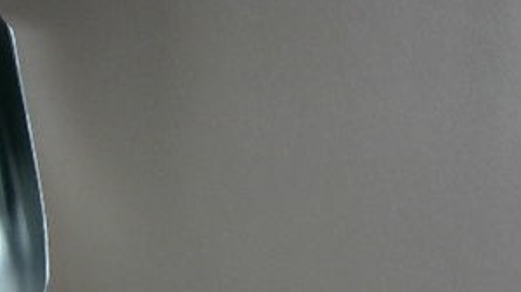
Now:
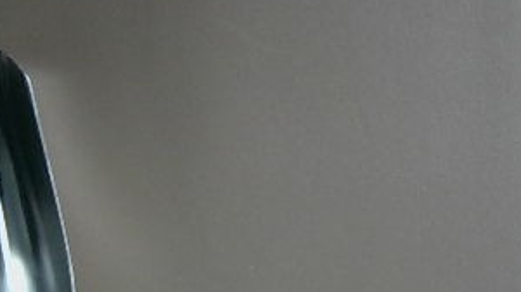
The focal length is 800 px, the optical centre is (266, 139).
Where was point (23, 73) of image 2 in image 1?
[7, 26]
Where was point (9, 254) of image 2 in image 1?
out of view
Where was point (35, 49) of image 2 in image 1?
[20, 2]
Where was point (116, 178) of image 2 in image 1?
[96, 139]
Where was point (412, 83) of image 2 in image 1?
[398, 60]
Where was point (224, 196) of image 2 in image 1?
[203, 162]
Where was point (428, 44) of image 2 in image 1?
[416, 21]
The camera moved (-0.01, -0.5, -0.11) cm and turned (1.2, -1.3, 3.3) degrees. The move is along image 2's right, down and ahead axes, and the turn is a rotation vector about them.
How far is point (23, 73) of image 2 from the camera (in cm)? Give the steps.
Same point in image 1: (7, 26)
Lens distortion: small
Corrected for the turn = (7, 26) rotated by (-1.2, 1.3, -3.3) degrees = (22, 58)
Parallax in y = 58 - 73 = -15 px
Pixels from centre = 58 - 139 = -81 px
Depth = (focal length * move down - pixels from centre * move ahead) / parallax = (800 * (-0.5) - (-81) * (-0.11)) / (-15) = (-400 - 8.91) / (-15) = -408.91 / (-15) = 27.3 cm
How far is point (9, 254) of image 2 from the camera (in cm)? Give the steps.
Same point in image 1: out of view, so can't triangulate
Depth ~ 27.7 cm
